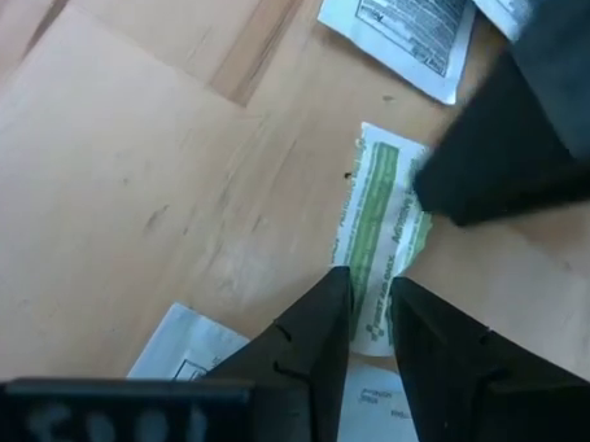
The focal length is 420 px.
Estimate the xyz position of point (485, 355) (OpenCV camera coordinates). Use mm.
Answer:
(30, 21, 64)

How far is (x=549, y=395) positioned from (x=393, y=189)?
7.5 centimetres

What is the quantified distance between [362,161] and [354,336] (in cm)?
4.6

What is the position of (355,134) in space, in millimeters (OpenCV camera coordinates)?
(17, -24, 113)

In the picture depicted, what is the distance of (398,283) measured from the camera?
100 mm

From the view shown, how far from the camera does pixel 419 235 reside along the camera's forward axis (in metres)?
0.113

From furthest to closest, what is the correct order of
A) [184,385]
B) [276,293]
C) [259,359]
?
[276,293] > [259,359] > [184,385]

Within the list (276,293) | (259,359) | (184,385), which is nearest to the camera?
(184,385)

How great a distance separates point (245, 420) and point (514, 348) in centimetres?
5.0

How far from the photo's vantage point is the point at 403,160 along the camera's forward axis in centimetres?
11.4

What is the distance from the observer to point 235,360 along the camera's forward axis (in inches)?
2.55

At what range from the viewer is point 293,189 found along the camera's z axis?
106mm

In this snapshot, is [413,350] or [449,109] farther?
[449,109]

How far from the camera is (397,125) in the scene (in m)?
0.117

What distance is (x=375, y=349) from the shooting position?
0.106 meters

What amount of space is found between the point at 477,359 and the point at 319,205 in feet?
0.184

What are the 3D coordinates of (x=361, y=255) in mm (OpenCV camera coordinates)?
(17, 9, 109)

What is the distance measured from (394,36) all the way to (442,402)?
0.099 metres

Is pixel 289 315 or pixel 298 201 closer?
pixel 289 315

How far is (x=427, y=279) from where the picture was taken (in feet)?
0.371

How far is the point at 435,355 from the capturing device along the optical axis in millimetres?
73

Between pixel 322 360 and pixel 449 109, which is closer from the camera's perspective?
pixel 322 360
